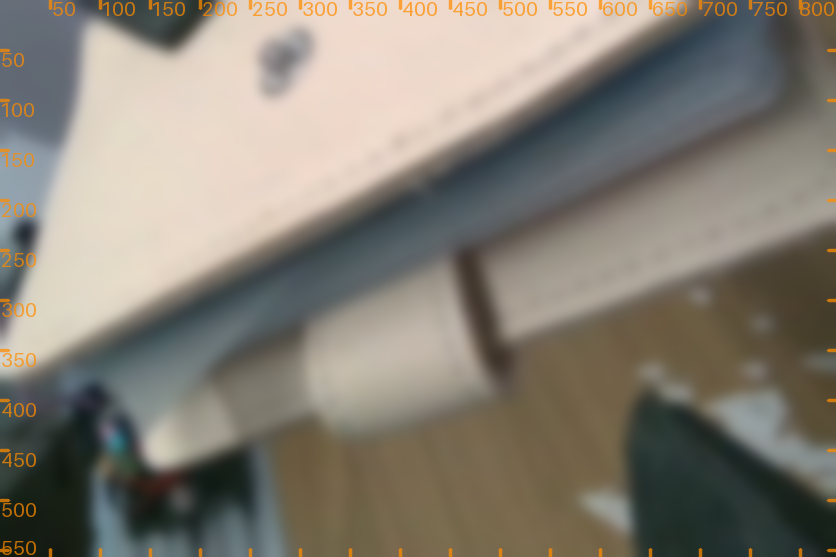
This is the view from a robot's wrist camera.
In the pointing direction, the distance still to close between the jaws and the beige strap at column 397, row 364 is 0.2 inches.
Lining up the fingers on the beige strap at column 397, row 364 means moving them 0.2 inches right and 0.3 inches up.
